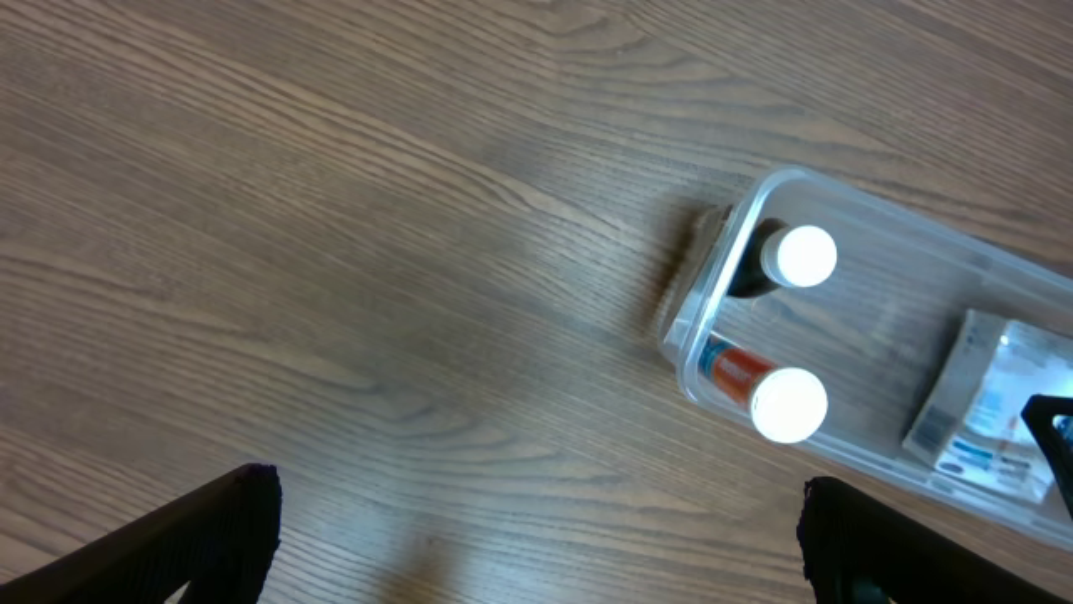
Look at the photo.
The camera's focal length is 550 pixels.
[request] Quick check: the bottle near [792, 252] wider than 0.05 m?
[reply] No.
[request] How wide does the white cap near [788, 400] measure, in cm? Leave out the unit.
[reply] 3.4
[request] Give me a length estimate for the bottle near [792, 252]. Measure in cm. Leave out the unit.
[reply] 4.6
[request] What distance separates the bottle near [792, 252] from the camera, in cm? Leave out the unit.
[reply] 25.8
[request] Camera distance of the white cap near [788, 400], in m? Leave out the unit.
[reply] 0.239
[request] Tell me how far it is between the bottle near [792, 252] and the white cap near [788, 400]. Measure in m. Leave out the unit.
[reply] 0.070
